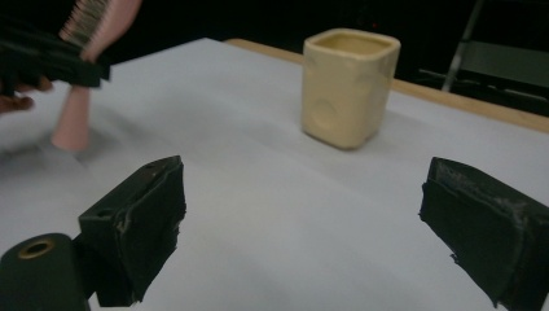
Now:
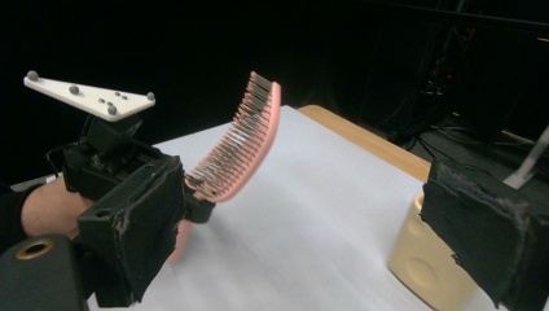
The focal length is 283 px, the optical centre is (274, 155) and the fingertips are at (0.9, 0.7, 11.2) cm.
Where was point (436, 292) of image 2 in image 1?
[338, 126]
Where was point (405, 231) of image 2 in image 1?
[305, 78]
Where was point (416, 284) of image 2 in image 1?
[322, 130]
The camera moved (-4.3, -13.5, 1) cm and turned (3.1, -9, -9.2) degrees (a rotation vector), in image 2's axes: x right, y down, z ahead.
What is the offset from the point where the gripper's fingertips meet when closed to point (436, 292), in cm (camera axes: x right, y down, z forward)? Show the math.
In image 1: (338, 126)
Lens distortion: small
Corrected for the turn = (338, 126) rotated by (-3.1, 9, 9.2) degrees = (389, 155)
Shift in y = 155 - 292 = -137 px
Pixels from centre = 155 - 155 = 0 px
Depth = (focal length × move down - pixels from centre × move ahead) / shift = (283 × (-13.5) - 0 × 1) / (-137) = (-3820.5 - 0) / (-137) = -3820.5 / (-137) = 27.9 cm
Right of the camera ≈ 16.3 cm
Down from the camera ≈ 13.7 cm
From the fingertips = (right, down, depth) - fingertips = (16.3, 13.7, 27.9) - (0.9, 0.7, 11.2) = (15.4, 13.0, 16.7) cm
If I closed now, would that point be between the fingertips? no
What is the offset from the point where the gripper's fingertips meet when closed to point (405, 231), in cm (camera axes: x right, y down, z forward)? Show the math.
In image 1: (305, 78)
Lens distortion: small
Corrected for the turn = (305, 78) rotated by (-3.1, 9, 9.2) degrees = (361, 102)
Shift in y = 102 - 231 = -129 px
Pixels from centre = 102 - 155 = -53 px
Depth = (focal length × move down - pixels from centre × move ahead) / shift = (283 × (-13.5) - (-53) × 1) / (-129) = (-3820.5 - (-53)) / (-129) = -3767.5 / (-129) = 29.2 cm
Right of the camera ≈ 13.7 cm
Down from the camera ≈ 7.9 cm
From the fingertips = (right, down, depth) - fingertips = (13.7, 7.9, 29.2) - (0.9, 0.7, 11.2) = (12.8, 7.2, 18.0) cm
If I closed now, would that point be between the fingertips? no
